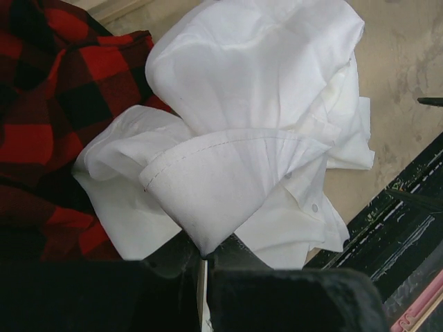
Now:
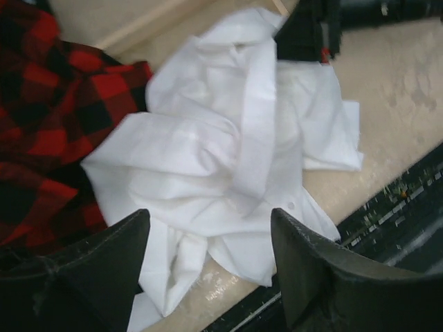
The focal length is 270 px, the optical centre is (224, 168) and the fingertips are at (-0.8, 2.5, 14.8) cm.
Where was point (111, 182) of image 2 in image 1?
[114, 195]
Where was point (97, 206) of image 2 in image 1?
[101, 227]
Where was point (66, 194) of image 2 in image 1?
[80, 223]
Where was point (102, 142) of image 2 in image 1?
[94, 139]
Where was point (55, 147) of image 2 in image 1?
[40, 150]
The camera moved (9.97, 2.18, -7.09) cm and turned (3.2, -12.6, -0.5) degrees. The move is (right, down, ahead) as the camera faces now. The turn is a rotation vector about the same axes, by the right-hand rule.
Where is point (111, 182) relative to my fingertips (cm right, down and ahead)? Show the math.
Match in image 1: (114, 195)
Lens distortion: small
Corrected for the turn = (114, 195) rotated by (-3.2, 12.6, 0.5) degrees = (178, 208)
Disparity in x = 178 − 111 = 67 px
Pixels from centre = 178 − 224 = -46 px
Depth = (focal length × move right − pixels from centre × move ahead) / disparity = (270 × 9.97 − (-46) × (-7.09)) / 67 = (2691.9 − 326.14) / 67 = 2365.76 / 67 = 35.3 cm
Right of the camera ≈ -14.9 cm
Down from the camera ≈ 1.8 cm
Offset = (right, down, depth) − fingertips = (-14.9, 1.8, 35.3) − (-0.8, 2.5, 14.8) = (-14.1, -0.7, 20.5) cm
Between the fingers? no
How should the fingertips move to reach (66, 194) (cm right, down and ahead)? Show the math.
Match in image 1: (80, 223)
Lens distortion: small
Corrected for the turn = (80, 223) rotated by (-3.2, 12.6, 0.5) degrees = (148, 233)
Disparity in x = 148 − 66 = 82 px
Pixels from centre = 148 − 224 = -76 px
Depth = (focal length × move right − pixels from centre × move ahead) / disparity = (270 × 9.97 − (-76) × (-7.09)) / 82 = (2691.9 − 538.84) / 82 = 2153.06 / 82 = 26.3 cm
Right of the camera ≈ -15.7 cm
Down from the camera ≈ 2.5 cm
Offset = (right, down, depth) − fingertips = (-15.7, 2.5, 26.3) − (-0.8, 2.5, 14.8) = (-14.9, 0.0, 11.5) cm
Between the fingers? no
